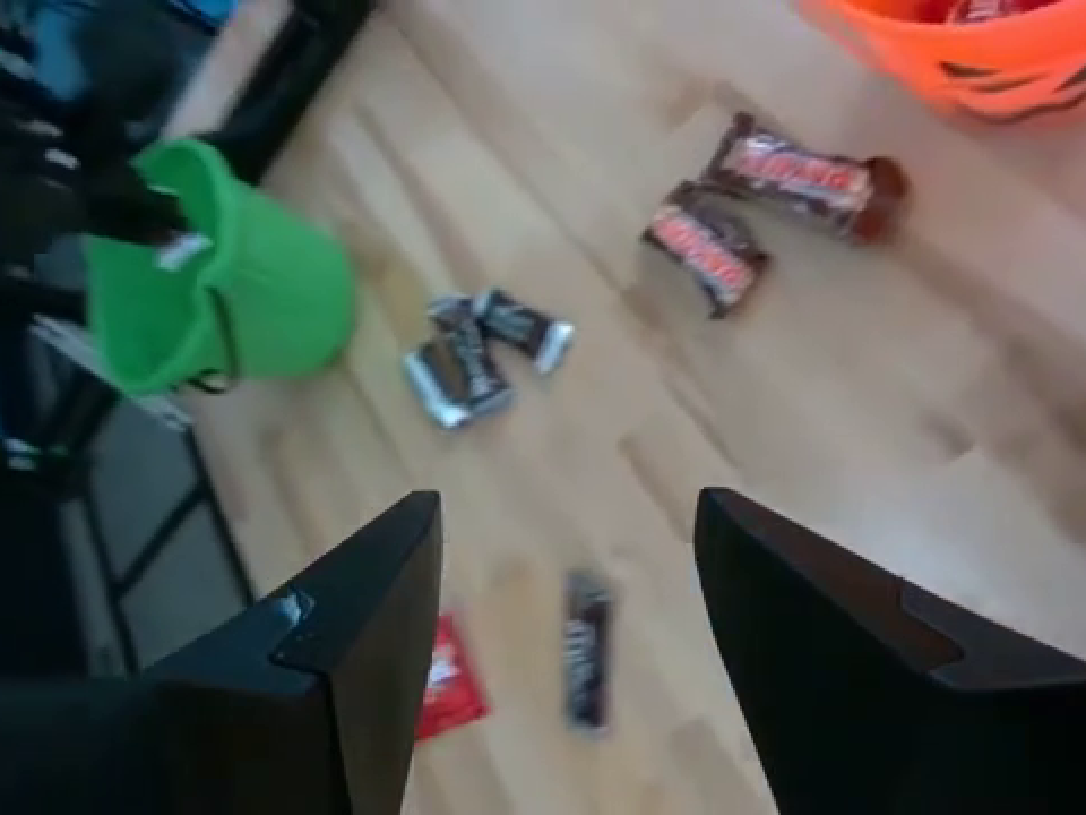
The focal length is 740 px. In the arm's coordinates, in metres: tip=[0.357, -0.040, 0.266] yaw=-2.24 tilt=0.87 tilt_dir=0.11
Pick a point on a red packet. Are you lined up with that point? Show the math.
Red packet: pixel (455, 702)
Spot straight below the gripper: (949, 553)
Offset right in the image ≈ -0.271 m
Offset up in the image ≈ -0.087 m
Image right, in the arm's axes = (cos(yaw), sin(yaw)) = (cos(-2.24), sin(-2.24)) = (-0.620, -0.784)
Image up, in the arm's axes = (-sin(yaw), cos(yaw)) = (0.784, -0.620)
Move = offset right × image right + offset up × image up = -0.271 × (-0.620, -0.784) + (-0.087) × (0.784, -0.620) = (0.100, 0.266) m
New position = tip + move = (0.357, -0.040) + (0.100, 0.266) = (0.457, 0.226) m
Length of the move = √(0.100² + 0.266²) = 0.284 m
Lined up (within 0.02 m)? 0.284 ≥ 0.02, so no
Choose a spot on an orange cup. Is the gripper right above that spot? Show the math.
Orange cup: pixel (1044, 64)
Spot straight below the gripper: (949, 553)
Offset right in the image ≈ 0.059 m
Offset up in the image ≈ 0.158 m
Image right, in the arm's axes = (cos(yaw), sin(yaw)) = (cos(-2.24), sin(-2.24)) = (-0.620, -0.784)
Image up, in the arm's axes = (-sin(yaw), cos(yaw)) = (0.784, -0.620)
Move = offset right × image right + offset up × image up = 0.059 × (-0.620, -0.784) + 0.158 × (0.784, -0.620) = (0.087, -0.144) m
New position = tip + move = (0.357, -0.040) + (0.087, -0.144) = (0.444, -0.184) m
Length of the move = √(0.087² + (-0.144)²) = 0.168 m
Lined up (within 0.02 m)? 0.168 ≥ 0.02, so no
